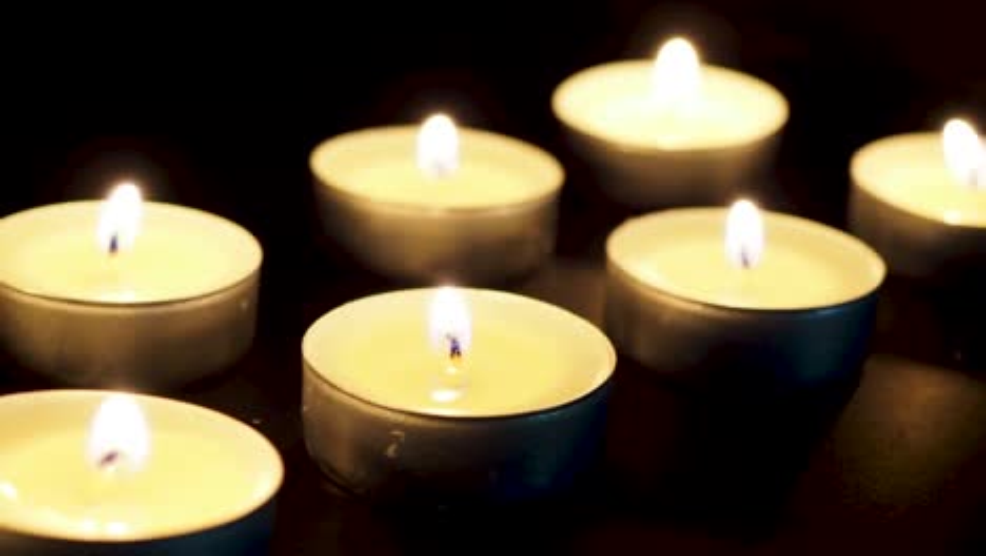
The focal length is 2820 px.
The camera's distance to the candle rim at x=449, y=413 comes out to 33.4 cm.
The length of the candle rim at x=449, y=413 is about 3.9 cm.
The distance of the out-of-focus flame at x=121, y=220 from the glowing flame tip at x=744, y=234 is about 8.7 cm.
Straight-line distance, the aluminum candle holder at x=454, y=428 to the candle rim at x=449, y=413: 0.3 cm.
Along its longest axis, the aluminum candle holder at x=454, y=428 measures 3.6 cm.
